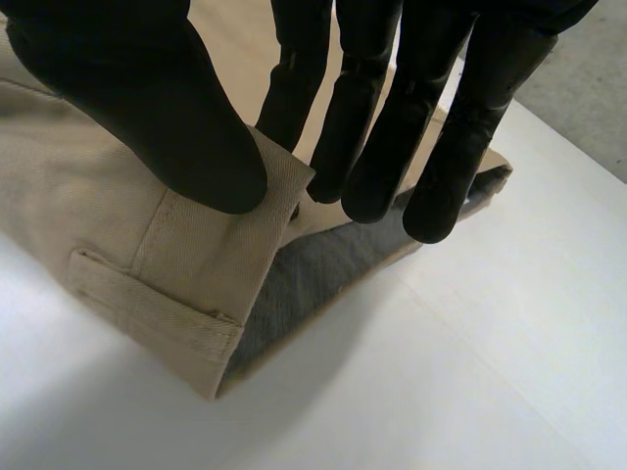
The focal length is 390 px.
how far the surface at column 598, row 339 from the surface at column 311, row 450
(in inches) about 9.0 inches
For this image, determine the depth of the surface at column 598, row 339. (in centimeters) about 26.2 centimeters
